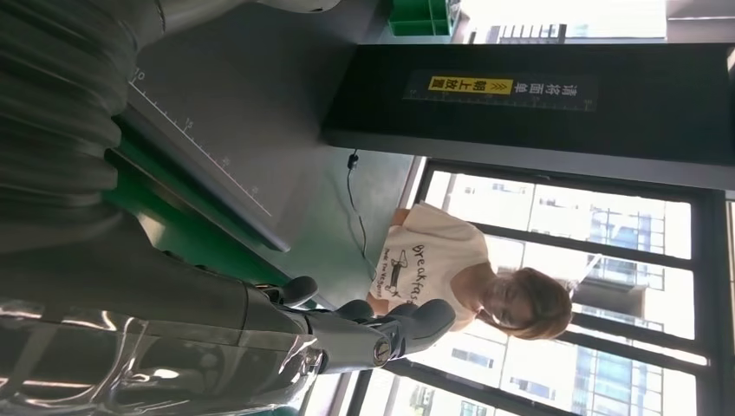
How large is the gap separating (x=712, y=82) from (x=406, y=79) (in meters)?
0.299

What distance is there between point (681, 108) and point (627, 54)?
3.21 inches

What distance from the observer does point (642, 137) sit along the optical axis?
34.5cm

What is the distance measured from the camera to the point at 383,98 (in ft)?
1.487

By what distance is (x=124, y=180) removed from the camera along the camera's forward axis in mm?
305

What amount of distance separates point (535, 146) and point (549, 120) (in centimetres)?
3.3

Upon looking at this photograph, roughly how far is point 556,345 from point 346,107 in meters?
2.612

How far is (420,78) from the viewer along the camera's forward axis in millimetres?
449

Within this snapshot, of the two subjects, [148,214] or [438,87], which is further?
[438,87]

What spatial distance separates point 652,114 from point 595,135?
0.053 meters

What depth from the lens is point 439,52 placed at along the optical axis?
458 mm

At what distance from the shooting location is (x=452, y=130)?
40.8 centimetres

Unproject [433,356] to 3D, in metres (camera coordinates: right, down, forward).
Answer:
(0.491, 1.048, 2.712)

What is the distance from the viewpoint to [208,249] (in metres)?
0.397

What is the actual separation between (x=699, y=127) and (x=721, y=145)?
0.075ft

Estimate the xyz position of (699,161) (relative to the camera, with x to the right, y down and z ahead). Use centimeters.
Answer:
(29.1, -4.5, 32.3)

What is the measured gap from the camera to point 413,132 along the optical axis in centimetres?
42.1

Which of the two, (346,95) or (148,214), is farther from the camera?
(346,95)

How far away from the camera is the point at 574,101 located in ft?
1.246

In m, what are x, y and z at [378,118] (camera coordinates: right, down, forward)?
(0.014, -0.112, 0.442)

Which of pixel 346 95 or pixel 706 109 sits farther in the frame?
pixel 346 95
